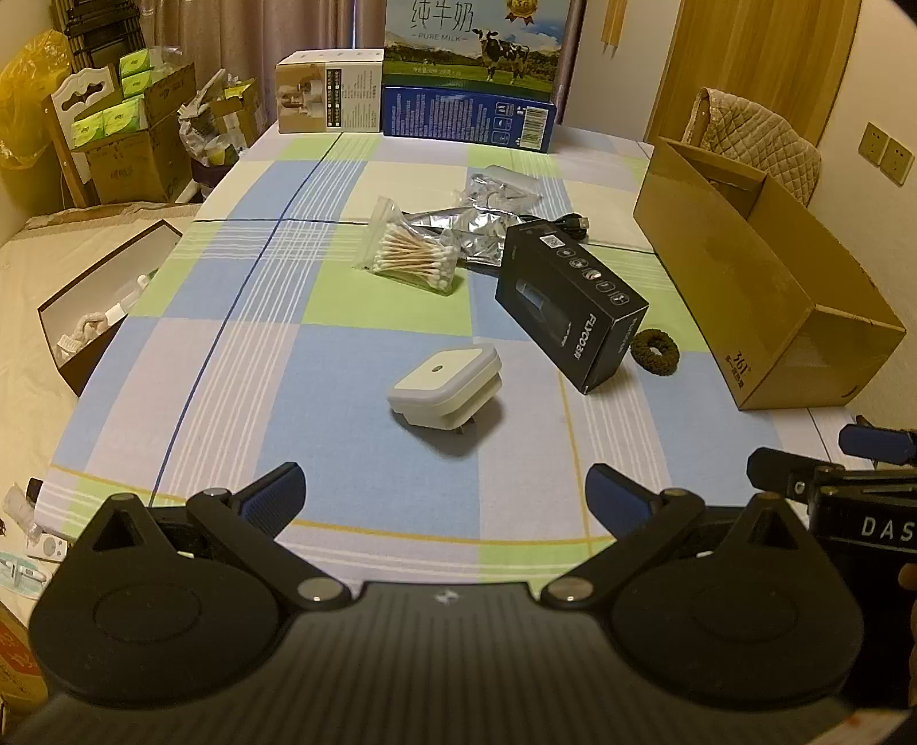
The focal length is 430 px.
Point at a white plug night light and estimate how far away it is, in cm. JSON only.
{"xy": [444, 384], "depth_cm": 25.0}
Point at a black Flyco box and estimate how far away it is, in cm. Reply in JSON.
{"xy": [570, 307], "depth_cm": 30.2}
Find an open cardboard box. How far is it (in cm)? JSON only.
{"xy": [762, 275], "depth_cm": 28.9}
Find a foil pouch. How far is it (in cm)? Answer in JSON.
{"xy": [458, 230], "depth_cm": 40.4}
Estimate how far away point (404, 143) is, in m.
0.614
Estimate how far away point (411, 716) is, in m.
0.037
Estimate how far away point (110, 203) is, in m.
0.948
